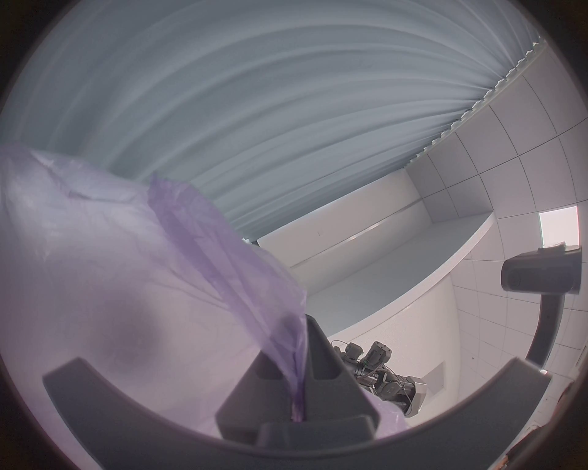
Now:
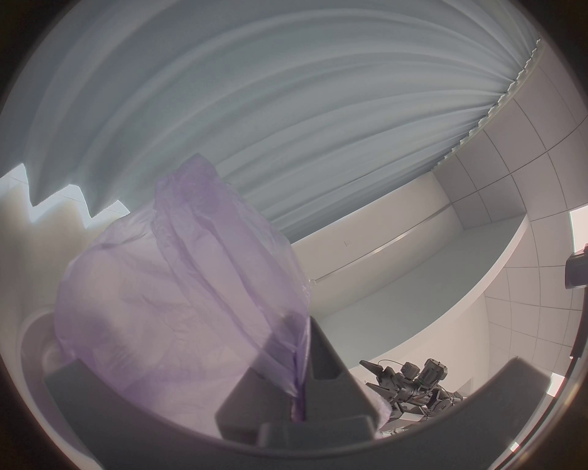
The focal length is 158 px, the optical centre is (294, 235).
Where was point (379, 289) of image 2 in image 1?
[350, 275]
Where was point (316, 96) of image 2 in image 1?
[279, 118]
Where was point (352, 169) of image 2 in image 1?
[318, 169]
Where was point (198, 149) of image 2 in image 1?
[187, 161]
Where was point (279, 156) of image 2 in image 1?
[252, 162]
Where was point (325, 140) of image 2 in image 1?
[289, 149]
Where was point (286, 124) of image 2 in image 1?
[255, 141]
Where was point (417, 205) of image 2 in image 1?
[388, 198]
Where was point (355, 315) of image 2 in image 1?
[327, 298]
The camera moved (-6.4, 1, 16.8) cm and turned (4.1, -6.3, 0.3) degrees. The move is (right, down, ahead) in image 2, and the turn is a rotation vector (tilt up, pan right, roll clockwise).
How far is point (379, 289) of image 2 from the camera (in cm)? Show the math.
Match in image 1: (350, 275)
Lens distortion: too large to triangulate
Depth by eye ≈ 185.8 cm
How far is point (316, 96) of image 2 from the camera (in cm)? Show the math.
Match in image 1: (279, 118)
Lens distortion: too large to triangulate
Depth by eye ≈ 36.3 cm
